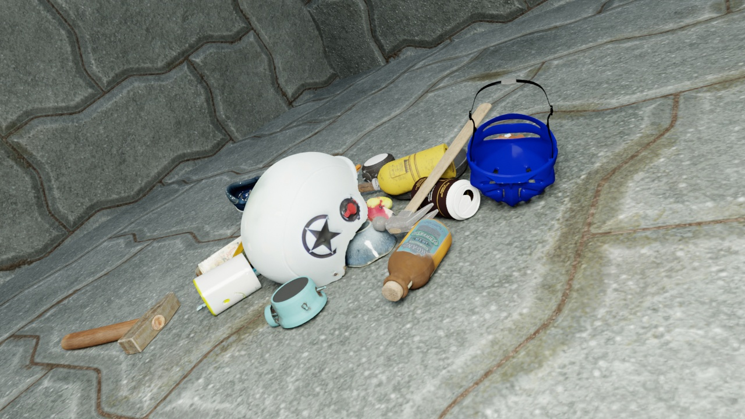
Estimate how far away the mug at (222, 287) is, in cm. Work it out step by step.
Opposite edges: (202, 299), (253, 268)
Real size parallel to the image plane ≈ 11.7 cm
Size in pixels = √((253 - 202)² + (299 - 268)²) = 60 px
Focal length ≈ 530 px
Distance from the camera = focal length × real size / size in pixels = 530 × 11.7 / 60 = 103.3 cm
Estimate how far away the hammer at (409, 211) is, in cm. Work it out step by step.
Opposite edges: (491, 105), (375, 229)
Real size parallel to the image plane ≈ 30.9 cm
Size in pixels = √((491 - 375)² + (229 - 105)²) = 170 px
Distance from the camera = focal length × real size / size in pixels = 530 × 30.9 / 170 = 96.3 cm
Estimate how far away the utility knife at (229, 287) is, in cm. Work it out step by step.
Opposite edges: (204, 303), (256, 273)
Real size parallel to the image plane ≈ 12.5 cm
Size in pixels = √((256 - 204)² + (303 - 273)²) = 60 px
Distance from the camera = focal length × real size / size in pixels = 530 × 12.5 / 60 = 110.4 cm
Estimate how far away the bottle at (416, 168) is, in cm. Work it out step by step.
Opposite edges: (380, 189), (452, 166)
Real size parallel to the image plane ≈ 15.3 cm
Size in pixels = √((452 - 380)² + (189 - 166)²) = 76 px
Distance from the camera = focal length × real size / size in pixels = 530 × 15.3 / 76 = 106.7 cm
